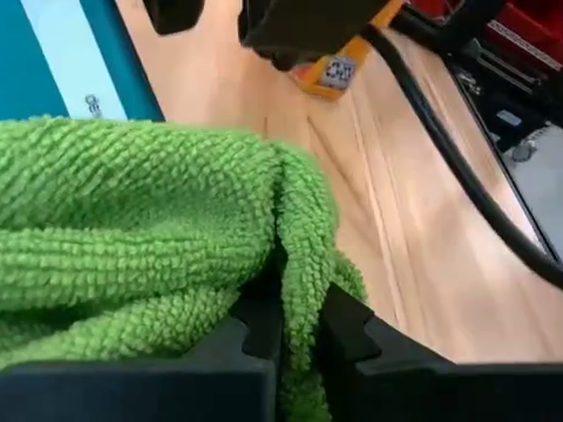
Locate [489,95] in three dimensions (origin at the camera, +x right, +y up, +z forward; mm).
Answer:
(326, 181, 619)

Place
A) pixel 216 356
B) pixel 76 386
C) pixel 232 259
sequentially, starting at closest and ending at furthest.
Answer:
pixel 76 386 → pixel 216 356 → pixel 232 259

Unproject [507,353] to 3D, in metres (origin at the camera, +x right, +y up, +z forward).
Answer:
(0.140, -0.089, 0.244)

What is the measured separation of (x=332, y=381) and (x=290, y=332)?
0.01 m

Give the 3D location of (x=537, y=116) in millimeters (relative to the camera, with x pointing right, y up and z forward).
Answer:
(422, 156, 655)

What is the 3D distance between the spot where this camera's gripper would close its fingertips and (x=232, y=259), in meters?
0.03

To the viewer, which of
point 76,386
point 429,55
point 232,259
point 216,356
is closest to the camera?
point 76,386

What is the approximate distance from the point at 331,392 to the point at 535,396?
0.04 metres

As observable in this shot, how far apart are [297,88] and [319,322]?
0.871 feet

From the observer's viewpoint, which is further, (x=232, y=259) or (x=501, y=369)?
(x=232, y=259)

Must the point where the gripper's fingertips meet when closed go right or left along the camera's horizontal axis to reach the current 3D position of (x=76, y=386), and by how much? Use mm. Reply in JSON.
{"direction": "left", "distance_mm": 21}

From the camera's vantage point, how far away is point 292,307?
7.9cm

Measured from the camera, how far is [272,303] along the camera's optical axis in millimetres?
79

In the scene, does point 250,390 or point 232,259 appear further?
point 232,259

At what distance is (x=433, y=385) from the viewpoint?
0.04 m

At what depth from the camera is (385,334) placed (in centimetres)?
6.7

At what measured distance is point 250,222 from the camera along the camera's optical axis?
90 mm

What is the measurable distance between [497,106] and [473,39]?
0.412 feet

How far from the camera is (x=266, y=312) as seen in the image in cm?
7.4

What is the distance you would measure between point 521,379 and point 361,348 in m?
0.03

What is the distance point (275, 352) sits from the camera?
0.06 meters

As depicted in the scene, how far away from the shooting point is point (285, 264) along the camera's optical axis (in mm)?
91

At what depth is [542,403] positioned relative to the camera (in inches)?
1.48

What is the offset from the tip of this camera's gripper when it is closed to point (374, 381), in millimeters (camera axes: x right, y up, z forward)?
(10, -3, -58)

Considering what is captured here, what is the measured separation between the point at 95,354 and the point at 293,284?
43 millimetres

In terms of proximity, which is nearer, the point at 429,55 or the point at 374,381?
the point at 374,381

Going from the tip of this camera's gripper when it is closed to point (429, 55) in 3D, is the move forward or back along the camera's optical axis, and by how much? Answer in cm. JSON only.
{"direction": "forward", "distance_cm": 43.8}
